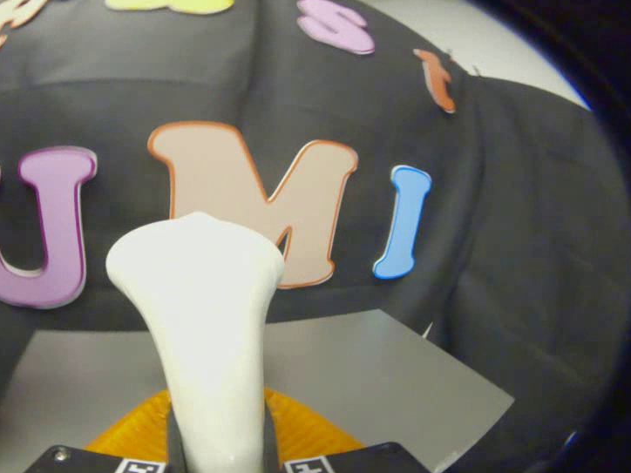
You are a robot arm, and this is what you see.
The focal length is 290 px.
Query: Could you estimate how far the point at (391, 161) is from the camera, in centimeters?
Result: ~59.2 cm.
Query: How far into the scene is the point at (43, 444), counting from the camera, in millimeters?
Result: ~74 mm.
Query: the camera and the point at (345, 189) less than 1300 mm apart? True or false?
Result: True.
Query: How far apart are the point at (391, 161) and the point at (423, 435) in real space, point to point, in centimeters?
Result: ~55.7 cm.
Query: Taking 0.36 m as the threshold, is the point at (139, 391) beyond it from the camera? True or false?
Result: False.
